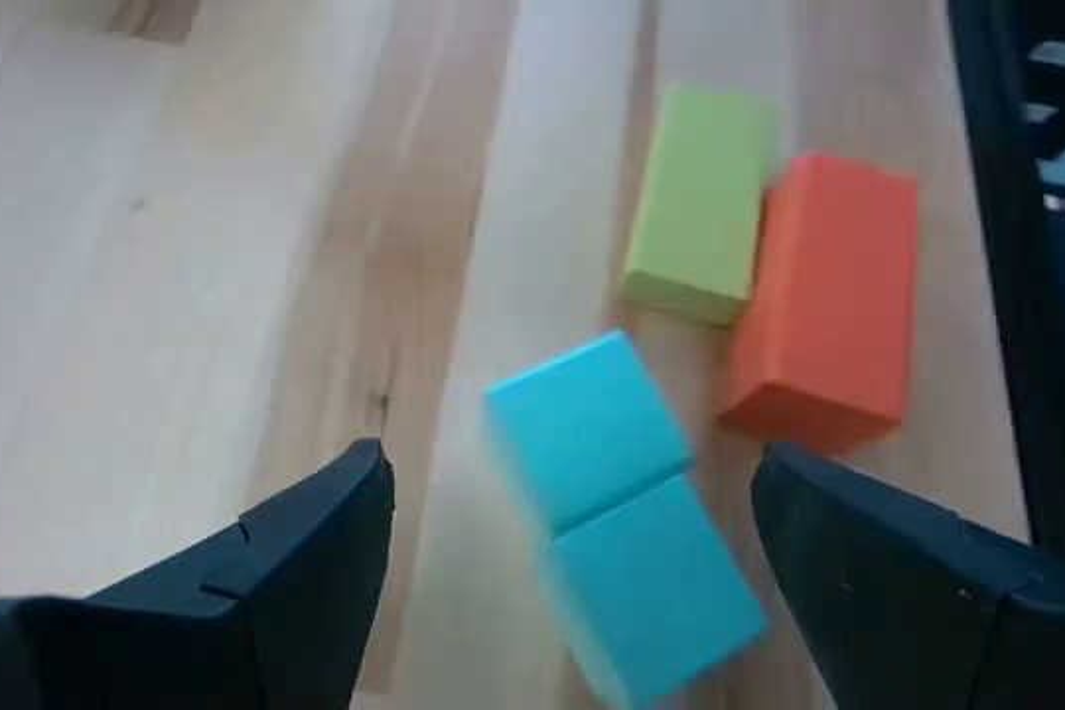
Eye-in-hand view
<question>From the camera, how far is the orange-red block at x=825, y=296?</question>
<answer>around 0.139 metres</answer>
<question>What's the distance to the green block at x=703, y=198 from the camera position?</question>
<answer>around 0.162 metres</answer>
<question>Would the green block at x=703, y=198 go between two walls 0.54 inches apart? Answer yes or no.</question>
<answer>no</answer>
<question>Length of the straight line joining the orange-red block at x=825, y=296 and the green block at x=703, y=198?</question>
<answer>around 0.041 metres</answer>
